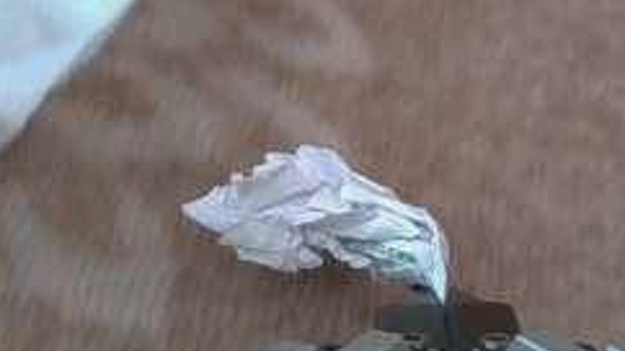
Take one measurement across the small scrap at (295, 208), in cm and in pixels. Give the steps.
Actual size ~ 5.5 cm
Edge pixels: (208, 192), (442, 236)
Apparent size = sqrt((442 - 208)**2 + (236 - 192)**2) = 238 px
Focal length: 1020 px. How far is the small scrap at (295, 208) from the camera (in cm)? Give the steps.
Distance from the camera = focal length * actual size / apparent size = 1020 * 5.5 / 238 = 23.6 cm
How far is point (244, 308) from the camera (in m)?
0.23
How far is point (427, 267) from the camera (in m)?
0.22
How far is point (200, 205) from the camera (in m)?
0.23
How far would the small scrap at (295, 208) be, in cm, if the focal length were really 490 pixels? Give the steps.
Distance from the camera = focal length * actual size / apparent size = 490 * 5.5 / 238 = 11.3 cm
